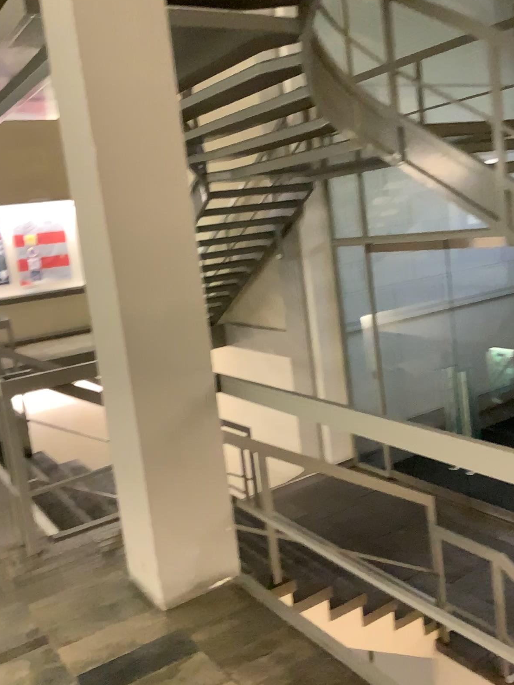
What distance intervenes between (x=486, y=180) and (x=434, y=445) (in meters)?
2.73

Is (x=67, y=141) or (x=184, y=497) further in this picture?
(x=184, y=497)

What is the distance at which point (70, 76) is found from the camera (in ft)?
8.45

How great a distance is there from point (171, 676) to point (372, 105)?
12.5ft

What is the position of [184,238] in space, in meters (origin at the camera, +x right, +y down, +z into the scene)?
(-0.29, -0.42, 2.78)

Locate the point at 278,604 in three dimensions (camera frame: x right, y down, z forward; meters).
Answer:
(0.09, 1.04, 2.81)

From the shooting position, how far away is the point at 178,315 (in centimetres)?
282

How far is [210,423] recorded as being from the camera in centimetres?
299

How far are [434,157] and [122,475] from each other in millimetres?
2836

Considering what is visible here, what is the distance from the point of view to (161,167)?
274 centimetres

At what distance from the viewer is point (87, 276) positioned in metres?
2.73

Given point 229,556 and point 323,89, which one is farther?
point 323,89

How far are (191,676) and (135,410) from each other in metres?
0.97

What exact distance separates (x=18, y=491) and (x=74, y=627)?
1039 millimetres

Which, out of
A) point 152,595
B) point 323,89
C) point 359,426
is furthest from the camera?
point 323,89

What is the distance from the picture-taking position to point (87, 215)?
8.62 ft

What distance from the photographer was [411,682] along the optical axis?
89.4 inches

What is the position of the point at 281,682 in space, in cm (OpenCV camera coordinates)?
(8, 112, 235)

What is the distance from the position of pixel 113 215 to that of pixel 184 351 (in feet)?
2.02

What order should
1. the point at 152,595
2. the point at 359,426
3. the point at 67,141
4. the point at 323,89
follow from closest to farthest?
1. the point at 359,426
2. the point at 67,141
3. the point at 152,595
4. the point at 323,89

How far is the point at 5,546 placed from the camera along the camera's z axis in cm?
369

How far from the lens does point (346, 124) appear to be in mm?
4771

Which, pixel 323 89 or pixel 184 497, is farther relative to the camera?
pixel 323 89
